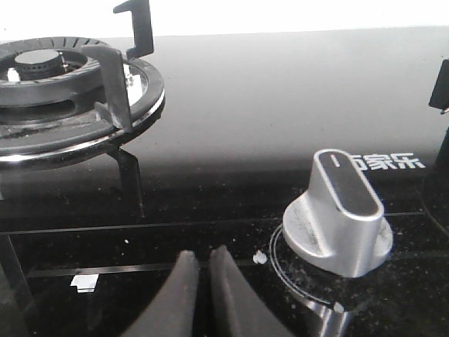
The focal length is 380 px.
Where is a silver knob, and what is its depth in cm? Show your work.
Position in the image: (337, 228)
Edges: (319, 266), (365, 178)
Span in the image = sqrt((365 - 319)^2 + (266 - 178)^2) = 99 px
Actual span: about 3.6 cm
Depth = focal length * actual span / span in the image = 380 * 3.6 / 99 = 13.8 cm
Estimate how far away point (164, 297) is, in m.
0.079
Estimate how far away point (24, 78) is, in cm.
28.5
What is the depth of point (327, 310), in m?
0.138
